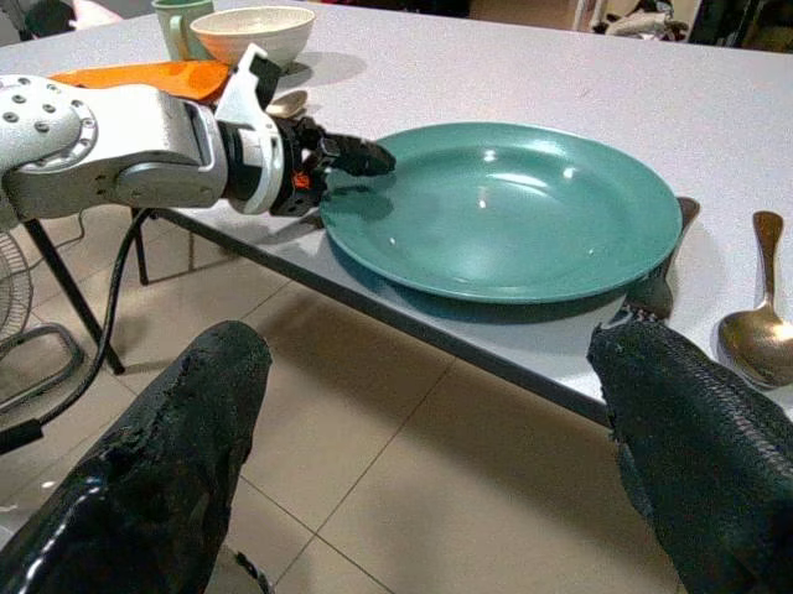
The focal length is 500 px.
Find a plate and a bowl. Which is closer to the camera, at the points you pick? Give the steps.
Plate: at (491, 213), depth ≈ 36.1 cm
Bowl: at (279, 30), depth ≈ 59.5 cm
Compare the depths: 36.1 < 59.5
Closer: plate
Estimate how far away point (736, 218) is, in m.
0.349
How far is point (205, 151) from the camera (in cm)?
27.5
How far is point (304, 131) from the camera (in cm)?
32.5
